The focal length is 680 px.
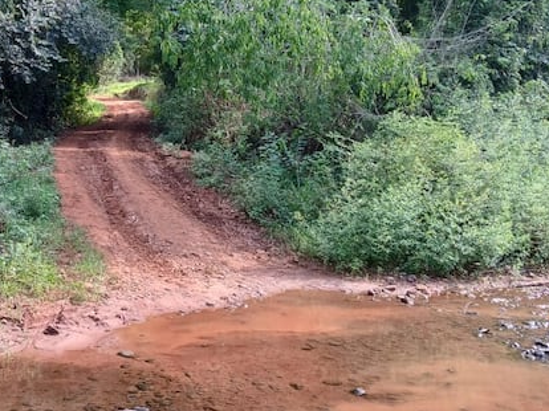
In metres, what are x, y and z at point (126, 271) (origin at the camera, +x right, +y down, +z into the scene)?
(-1.85, 0.82, 8.46)

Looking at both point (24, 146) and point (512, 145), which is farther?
point (24, 146)

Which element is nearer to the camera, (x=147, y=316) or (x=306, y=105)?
(x=147, y=316)

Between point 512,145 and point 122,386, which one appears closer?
point 122,386

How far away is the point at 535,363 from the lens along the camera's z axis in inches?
247

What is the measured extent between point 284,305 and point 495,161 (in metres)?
4.35

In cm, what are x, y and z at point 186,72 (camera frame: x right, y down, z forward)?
(-141, -214, 1072)

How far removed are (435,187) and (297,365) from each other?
4542 mm

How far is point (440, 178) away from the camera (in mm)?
9782

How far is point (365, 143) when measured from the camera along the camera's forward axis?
35.8 feet

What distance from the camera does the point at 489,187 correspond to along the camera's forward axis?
31.8 feet

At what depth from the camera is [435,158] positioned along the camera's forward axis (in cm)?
1003

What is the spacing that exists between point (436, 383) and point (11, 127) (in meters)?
13.6

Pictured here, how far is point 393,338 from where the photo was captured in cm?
681

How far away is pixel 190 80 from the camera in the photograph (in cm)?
1095

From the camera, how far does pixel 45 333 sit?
21.3 feet

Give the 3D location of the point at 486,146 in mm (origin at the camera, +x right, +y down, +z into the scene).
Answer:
(3154, -918, 10756)

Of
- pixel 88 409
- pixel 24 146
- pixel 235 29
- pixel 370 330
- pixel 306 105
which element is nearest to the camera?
pixel 88 409

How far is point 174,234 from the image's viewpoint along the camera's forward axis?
32.7ft

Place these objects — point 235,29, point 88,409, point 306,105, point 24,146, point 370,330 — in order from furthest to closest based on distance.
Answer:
point 24,146 → point 306,105 → point 235,29 → point 370,330 → point 88,409

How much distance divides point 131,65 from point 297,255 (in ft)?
104

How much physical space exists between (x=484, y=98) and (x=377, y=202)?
143 inches

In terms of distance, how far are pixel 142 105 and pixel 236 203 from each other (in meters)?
17.4
